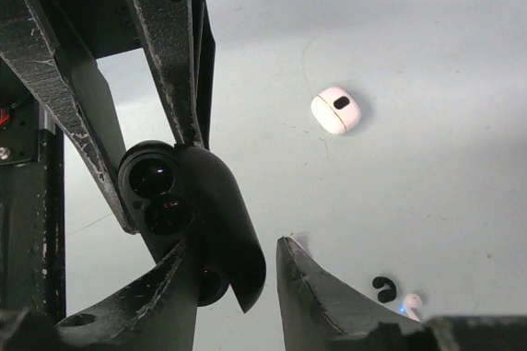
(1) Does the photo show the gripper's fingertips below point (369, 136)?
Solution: Yes.
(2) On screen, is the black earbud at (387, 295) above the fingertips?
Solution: No.
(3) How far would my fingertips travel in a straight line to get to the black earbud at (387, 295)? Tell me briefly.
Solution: The distance from the fingertips to the black earbud at (387, 295) is 11.9 in.
